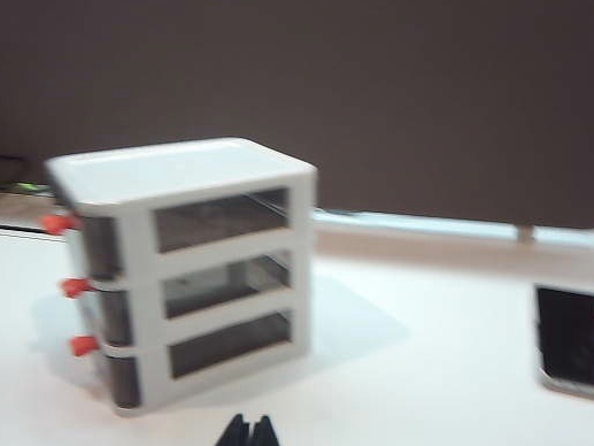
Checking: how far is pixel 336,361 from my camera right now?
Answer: 42.3 centimeters
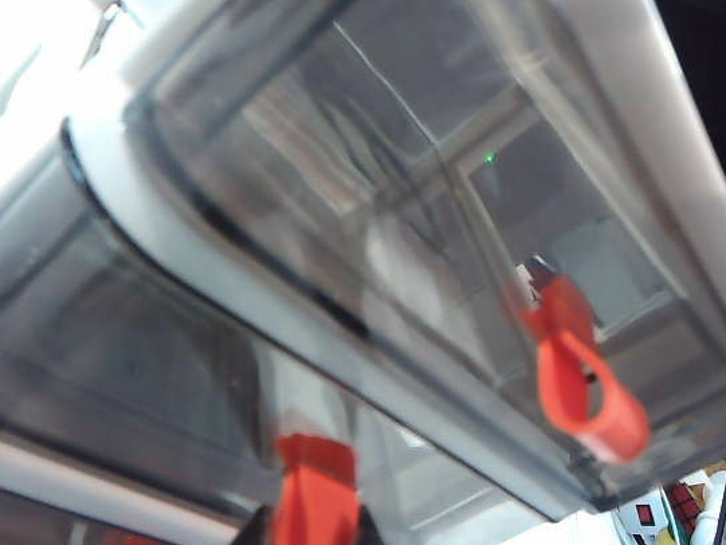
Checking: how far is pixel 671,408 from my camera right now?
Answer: 11.4 centimeters
